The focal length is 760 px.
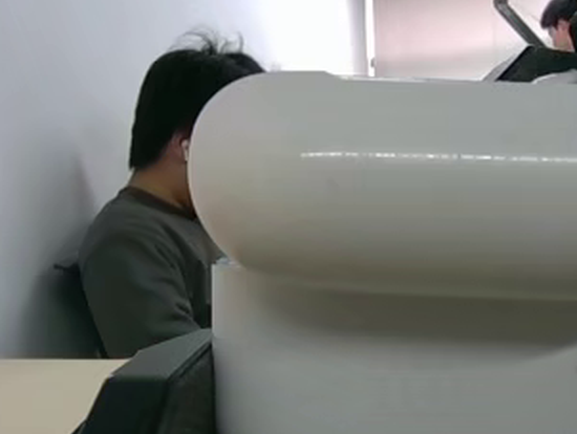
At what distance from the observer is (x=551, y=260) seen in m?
0.072

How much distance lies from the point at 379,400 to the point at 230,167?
1.22 inches

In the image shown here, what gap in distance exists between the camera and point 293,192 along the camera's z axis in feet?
0.241

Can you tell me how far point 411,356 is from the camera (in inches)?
3.24

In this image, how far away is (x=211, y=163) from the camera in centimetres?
7.7

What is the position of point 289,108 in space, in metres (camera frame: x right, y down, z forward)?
(0.000, -0.011, 0.077)

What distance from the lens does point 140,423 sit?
7.1 cm

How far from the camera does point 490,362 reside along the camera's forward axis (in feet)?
0.266

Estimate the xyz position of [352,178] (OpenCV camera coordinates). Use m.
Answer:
(0.006, -0.004, 0.073)

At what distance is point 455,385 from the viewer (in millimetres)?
82

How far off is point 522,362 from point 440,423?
0.46 inches

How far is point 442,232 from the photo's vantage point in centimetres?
7.2

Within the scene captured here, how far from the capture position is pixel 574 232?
0.232 ft

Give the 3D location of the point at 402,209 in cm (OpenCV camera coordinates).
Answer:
(1.1, -0.1, 7.2)

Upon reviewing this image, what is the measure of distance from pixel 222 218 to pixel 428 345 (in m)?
0.027

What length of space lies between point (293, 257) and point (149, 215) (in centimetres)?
90.3
